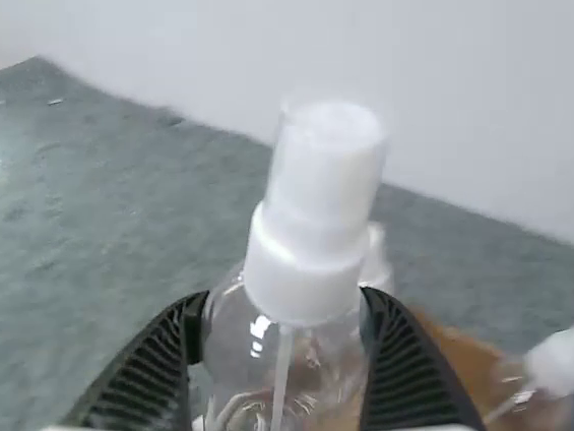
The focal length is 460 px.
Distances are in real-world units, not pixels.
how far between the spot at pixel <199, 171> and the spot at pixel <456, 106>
That's roughly 311 millimeters.

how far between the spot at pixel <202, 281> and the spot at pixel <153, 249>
That's roughly 68 millimeters.

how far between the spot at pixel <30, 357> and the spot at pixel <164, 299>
That's roughly 113 millimeters.

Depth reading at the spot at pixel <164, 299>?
Roughly 433 millimeters from the viewpoint.

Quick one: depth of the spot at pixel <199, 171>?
It's roughly 575 millimeters from the lens.

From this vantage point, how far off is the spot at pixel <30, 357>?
That's 384 millimeters.

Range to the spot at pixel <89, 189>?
That's 543 millimeters.

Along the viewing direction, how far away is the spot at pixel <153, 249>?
That's 478 millimeters.

